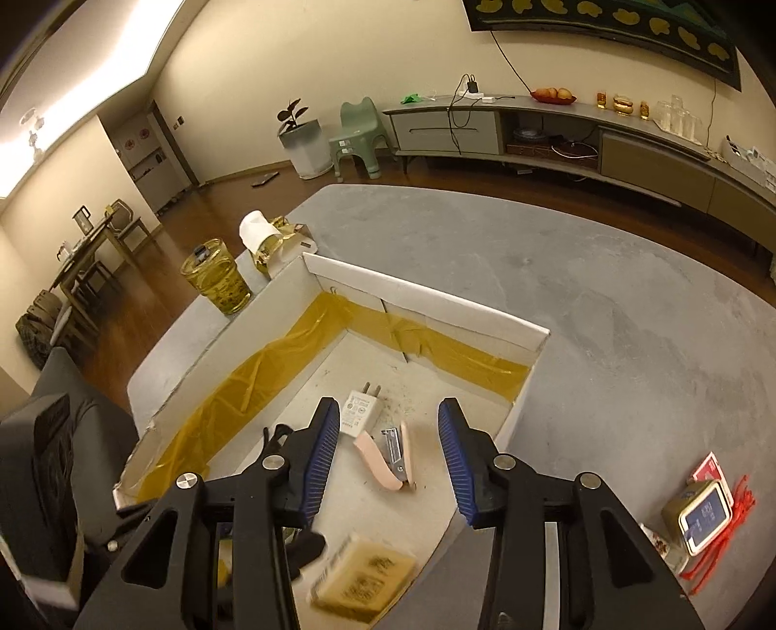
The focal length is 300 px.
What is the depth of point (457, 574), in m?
0.17
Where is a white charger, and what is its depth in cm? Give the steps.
Position in the image: (362, 407)
Endpoints: (345, 402), (377, 416)
Apparent size = √((377 - 345)² + (416 - 402)²) = 35 px
Physical size ≈ 3.2 cm
Distance from the camera = focal length × physical size / apparent size = 300 × 3.2 / 35 = 27.4 cm
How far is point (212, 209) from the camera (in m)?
2.64
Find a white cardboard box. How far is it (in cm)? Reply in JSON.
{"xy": [405, 519], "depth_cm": 21.0}
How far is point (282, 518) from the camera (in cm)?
6.4
